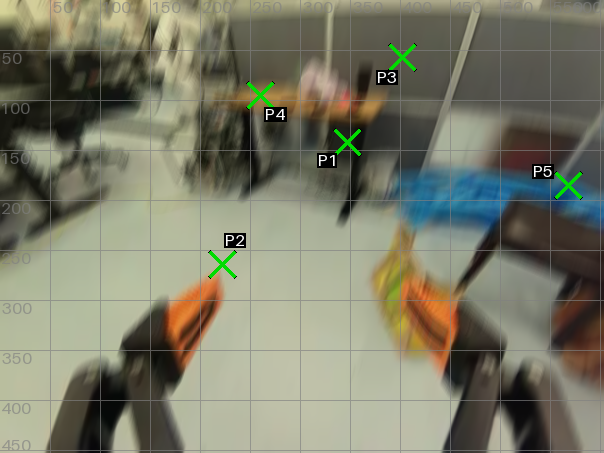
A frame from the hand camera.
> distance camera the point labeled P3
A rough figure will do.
Approximately 1.4 m.
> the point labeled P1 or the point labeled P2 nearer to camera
I'd say the point labeled P2.
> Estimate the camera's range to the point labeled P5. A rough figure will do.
1.4 m, roughly.
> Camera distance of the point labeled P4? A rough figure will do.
1.4 m.
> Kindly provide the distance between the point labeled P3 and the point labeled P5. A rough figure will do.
It comes to 1.3 m.
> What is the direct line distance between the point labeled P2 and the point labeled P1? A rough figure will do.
About 1.4 m.
